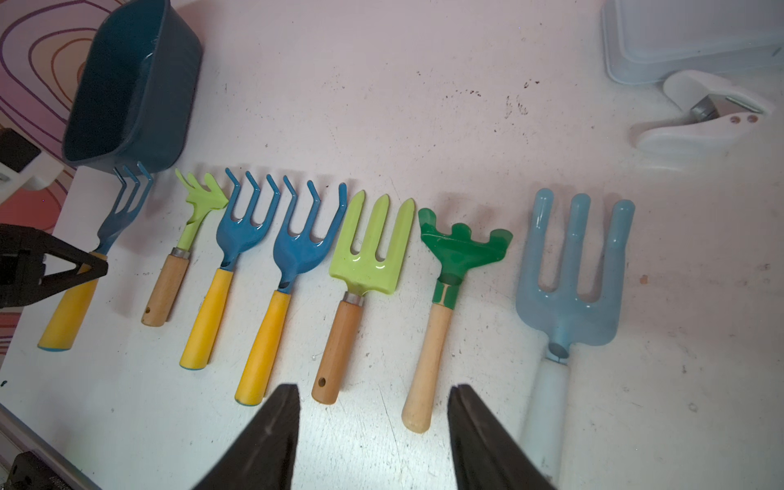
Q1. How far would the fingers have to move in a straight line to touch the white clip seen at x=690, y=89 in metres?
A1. My estimate: 0.300 m.

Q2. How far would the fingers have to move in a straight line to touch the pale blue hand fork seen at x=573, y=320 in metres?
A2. My estimate: 0.174 m.

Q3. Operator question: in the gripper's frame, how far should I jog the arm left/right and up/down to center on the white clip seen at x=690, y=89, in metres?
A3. To line the gripper up with the white clip seen at x=690, y=89 in its own frame, it should move 0.228 m to the right and 0.093 m up.

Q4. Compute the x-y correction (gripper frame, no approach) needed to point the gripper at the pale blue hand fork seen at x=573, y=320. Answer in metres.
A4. It's 0.139 m to the right and 0.048 m down in the gripper's frame.

